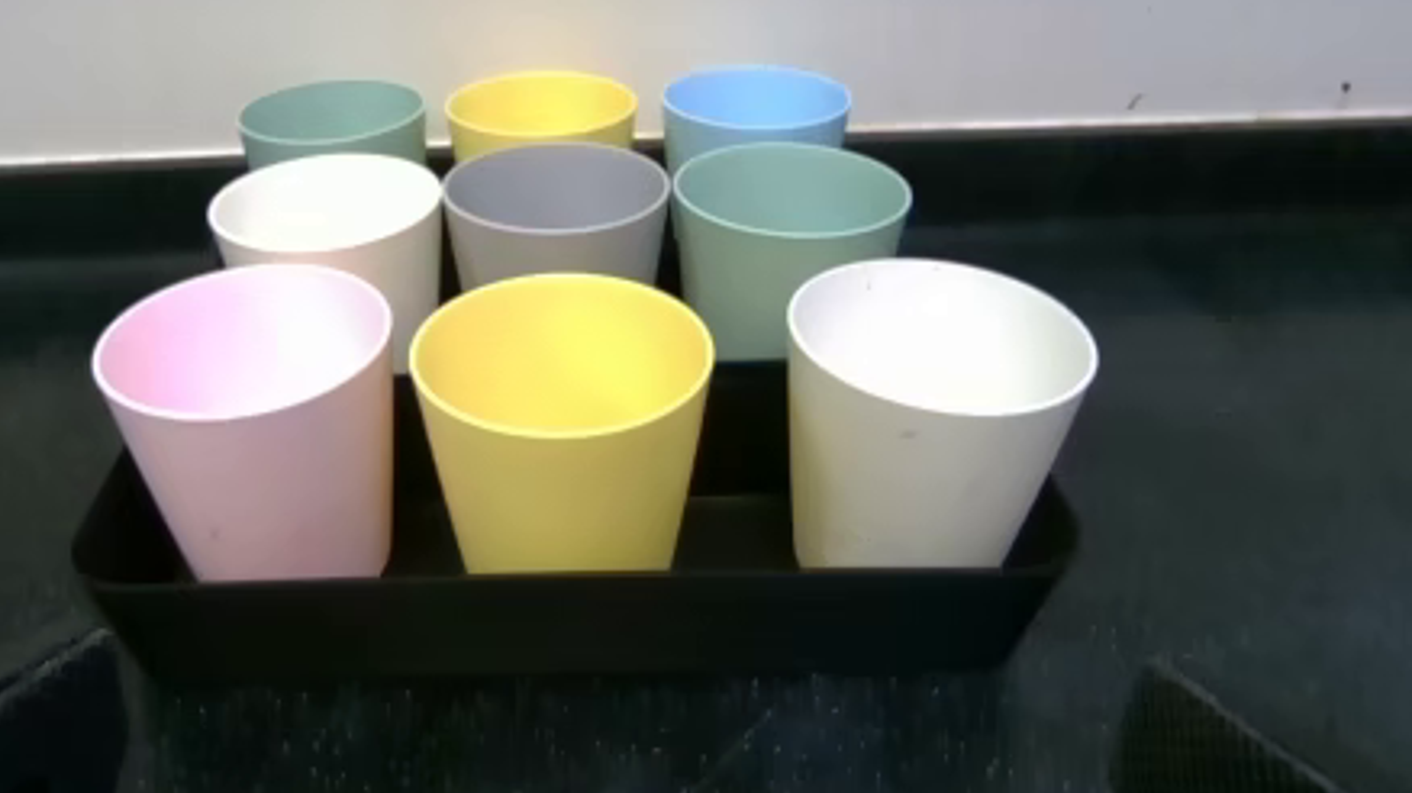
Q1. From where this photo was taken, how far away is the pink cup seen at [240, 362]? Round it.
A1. 0.30m.

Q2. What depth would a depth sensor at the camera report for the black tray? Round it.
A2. 0.27m.

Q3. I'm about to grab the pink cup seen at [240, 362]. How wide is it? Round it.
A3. 0.07m.

